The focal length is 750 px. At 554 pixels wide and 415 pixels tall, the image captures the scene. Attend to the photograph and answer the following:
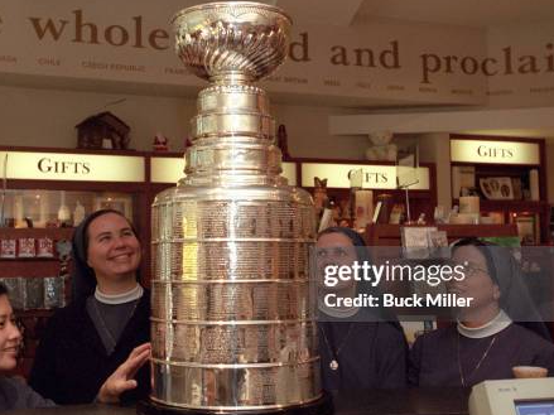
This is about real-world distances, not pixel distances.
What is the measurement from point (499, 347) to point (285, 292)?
135 centimetres

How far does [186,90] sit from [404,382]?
188 inches

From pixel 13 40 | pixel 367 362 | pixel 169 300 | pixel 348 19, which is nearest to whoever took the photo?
pixel 169 300

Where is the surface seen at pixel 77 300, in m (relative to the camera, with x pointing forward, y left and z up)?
(2.45, 0.66, -0.31)

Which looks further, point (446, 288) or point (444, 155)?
point (444, 155)

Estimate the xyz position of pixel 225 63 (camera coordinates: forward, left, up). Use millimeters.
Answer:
(1094, 76, 211)

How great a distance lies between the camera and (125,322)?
2.34m

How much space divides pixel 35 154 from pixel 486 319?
4.65 meters

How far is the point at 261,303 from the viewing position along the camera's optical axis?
101cm

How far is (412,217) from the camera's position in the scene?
295 inches

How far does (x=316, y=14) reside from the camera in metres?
6.68

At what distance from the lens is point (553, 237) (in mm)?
8376

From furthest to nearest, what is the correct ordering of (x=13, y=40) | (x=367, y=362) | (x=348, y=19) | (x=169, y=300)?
(x=348, y=19) > (x=13, y=40) > (x=367, y=362) > (x=169, y=300)

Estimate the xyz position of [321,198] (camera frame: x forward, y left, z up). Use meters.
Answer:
(6.08, -0.36, 0.07)

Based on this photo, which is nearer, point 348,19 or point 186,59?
point 186,59

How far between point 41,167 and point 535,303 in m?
4.40

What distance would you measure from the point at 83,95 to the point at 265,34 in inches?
225

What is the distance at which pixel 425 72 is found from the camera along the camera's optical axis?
728cm

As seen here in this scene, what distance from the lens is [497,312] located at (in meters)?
2.27

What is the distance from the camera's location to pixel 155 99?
675 cm

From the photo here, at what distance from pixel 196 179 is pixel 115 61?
17.5 feet

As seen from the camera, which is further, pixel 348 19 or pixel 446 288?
pixel 348 19

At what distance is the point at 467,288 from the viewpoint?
2.32m
